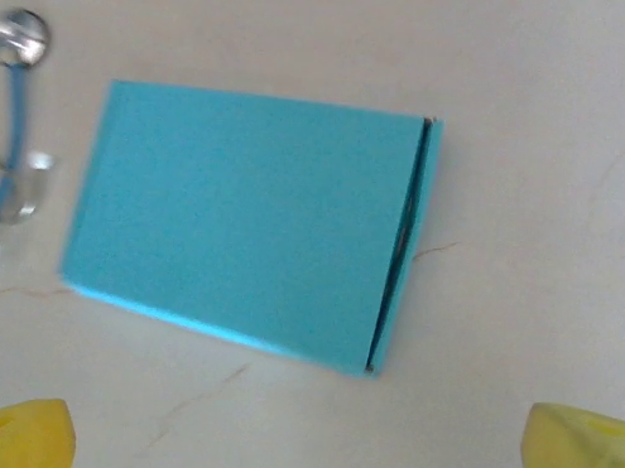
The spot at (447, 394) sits 25.6 cm from the camera.
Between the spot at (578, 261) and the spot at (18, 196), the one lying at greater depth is the spot at (18, 196).
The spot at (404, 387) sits 26.1 cm from the camera.
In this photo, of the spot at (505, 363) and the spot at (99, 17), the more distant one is the spot at (99, 17).
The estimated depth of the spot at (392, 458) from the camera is 25.6 cm.
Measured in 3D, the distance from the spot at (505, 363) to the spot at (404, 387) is 5.2 cm.
